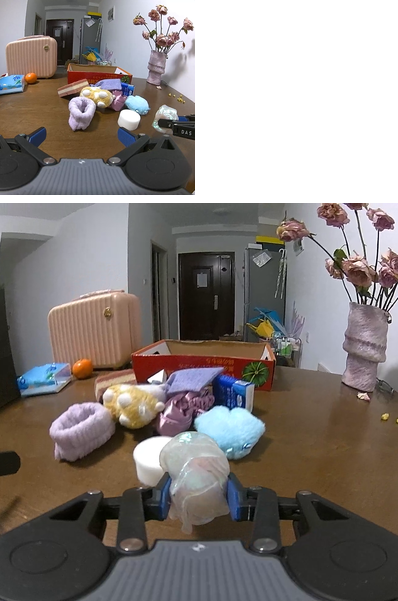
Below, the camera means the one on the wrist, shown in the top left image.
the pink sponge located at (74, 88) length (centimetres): 12.0
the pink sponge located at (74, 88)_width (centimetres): 3.3
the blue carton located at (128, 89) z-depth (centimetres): 43.0
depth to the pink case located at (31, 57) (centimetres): 53.6
